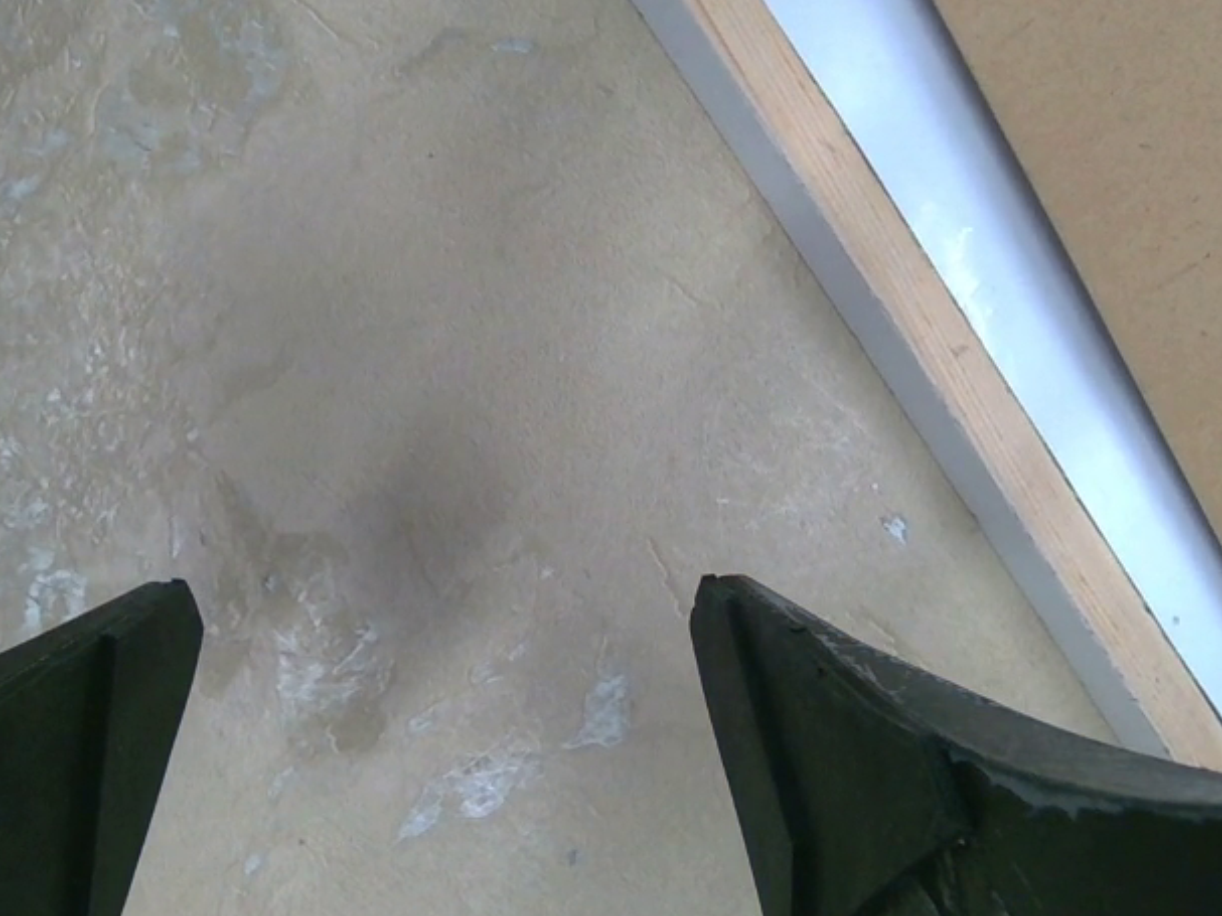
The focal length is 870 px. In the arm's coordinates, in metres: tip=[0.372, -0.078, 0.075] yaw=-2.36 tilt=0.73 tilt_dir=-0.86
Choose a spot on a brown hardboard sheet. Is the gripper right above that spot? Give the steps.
Brown hardboard sheet: at (1154, 61)
Where the gripper would land: (444, 530)
Error right in the image ~ 0.174 m
Error up in the image ~ 0.114 m
Image right, in the arm's axes = (cos(yaw), sin(yaw)) = (cos(-2.36), sin(-2.36)) = (-0.710, -0.704)
Image up, in the arm's axes = (-sin(yaw), cos(yaw)) = (0.704, -0.710)
Move = error right * image right + error up * image up = 0.174 * (-0.710, -0.704) + 0.114 * (0.704, -0.710) = (-0.043, -0.203) m
Target = tip + move = (0.372, -0.078) + (-0.043, -0.203) = (0.329, -0.281) m
Distance to move = sqrt((-0.043)**2 + (-0.203)**2) = 0.208 m
Lined up (within 0.02 m)? 0.208 >= 0.02, so no
